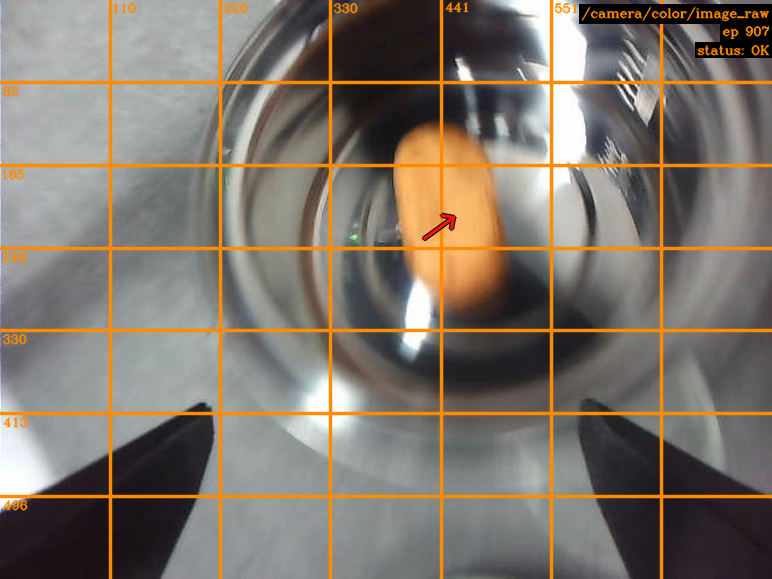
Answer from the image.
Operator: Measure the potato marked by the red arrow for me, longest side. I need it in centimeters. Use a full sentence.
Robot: The overall length of the potato marked by the red arrow works out to 10.1 cm.
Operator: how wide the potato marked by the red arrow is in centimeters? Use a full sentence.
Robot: Measured across, the potato marked by the red arrow comes to 4.8 cm.
